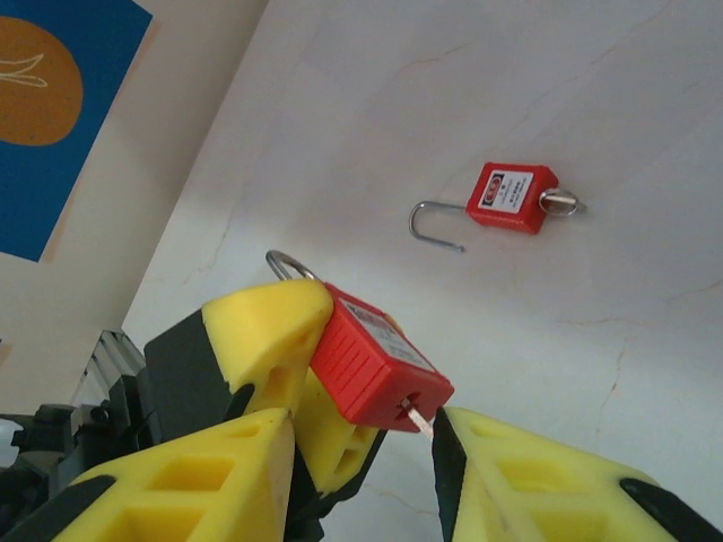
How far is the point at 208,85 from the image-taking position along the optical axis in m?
0.740

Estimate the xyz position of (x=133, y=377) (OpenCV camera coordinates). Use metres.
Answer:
(-0.080, 0.038, 0.157)

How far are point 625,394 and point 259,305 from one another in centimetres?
19.0

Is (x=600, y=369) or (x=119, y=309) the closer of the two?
(x=600, y=369)

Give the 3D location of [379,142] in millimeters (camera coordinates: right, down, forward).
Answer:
(18, -119, 411)

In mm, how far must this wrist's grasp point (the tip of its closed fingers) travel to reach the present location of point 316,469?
68

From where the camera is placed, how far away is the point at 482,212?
285mm

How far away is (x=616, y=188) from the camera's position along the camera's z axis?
253mm

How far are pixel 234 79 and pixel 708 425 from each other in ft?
2.397

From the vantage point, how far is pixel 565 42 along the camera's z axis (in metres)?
0.310

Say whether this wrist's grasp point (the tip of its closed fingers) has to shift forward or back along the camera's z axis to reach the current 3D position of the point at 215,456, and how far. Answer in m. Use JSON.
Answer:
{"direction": "back", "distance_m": 0.023}

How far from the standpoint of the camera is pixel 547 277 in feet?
0.863

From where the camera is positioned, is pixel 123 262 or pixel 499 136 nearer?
pixel 499 136

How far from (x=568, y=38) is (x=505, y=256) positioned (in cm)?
16.4

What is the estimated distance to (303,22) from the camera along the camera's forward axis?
611 mm

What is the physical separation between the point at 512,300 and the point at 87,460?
0.229m

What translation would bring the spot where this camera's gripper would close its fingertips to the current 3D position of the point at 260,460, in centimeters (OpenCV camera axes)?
(-1.7, -0.4, -2.5)

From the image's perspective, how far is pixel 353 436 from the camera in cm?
15.9

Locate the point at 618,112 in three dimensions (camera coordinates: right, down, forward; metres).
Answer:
(0.158, -0.096, 0.267)

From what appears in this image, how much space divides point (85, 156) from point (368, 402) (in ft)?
2.322

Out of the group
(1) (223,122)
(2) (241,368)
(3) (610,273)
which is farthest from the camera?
(1) (223,122)

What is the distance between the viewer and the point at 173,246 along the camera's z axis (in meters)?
0.653

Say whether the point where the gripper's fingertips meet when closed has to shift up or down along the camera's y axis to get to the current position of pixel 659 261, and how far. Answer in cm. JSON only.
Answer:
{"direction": "up", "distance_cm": 3.9}

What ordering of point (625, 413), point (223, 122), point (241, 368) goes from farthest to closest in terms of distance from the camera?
point (223, 122) > point (625, 413) > point (241, 368)

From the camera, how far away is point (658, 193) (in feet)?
0.778
